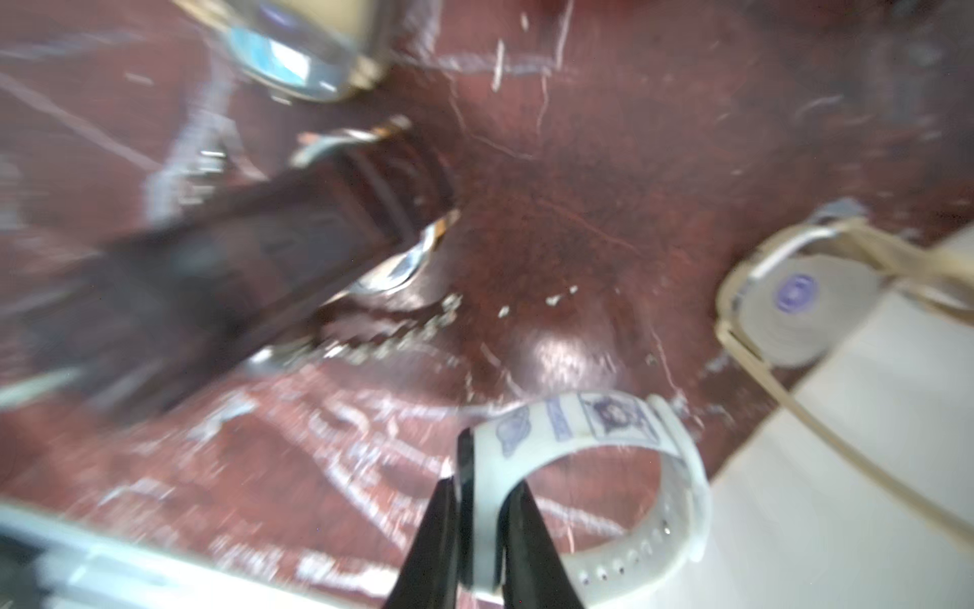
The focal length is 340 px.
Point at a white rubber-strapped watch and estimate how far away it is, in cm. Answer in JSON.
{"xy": [566, 424], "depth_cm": 7.9}
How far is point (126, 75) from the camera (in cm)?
8.8
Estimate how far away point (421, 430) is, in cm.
12.4
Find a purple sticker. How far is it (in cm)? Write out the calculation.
Position in the image: (799, 288)
Endpoints: (780, 286), (813, 302)
Size in pixels = √((813 − 780)² + (302 − 286)²) = 37 px
True size ≈ 1.0 cm
Depth = focal length × true size ÷ size in pixels = 340 × 1.0 ÷ 37 = 9.2 cm
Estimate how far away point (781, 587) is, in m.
0.083
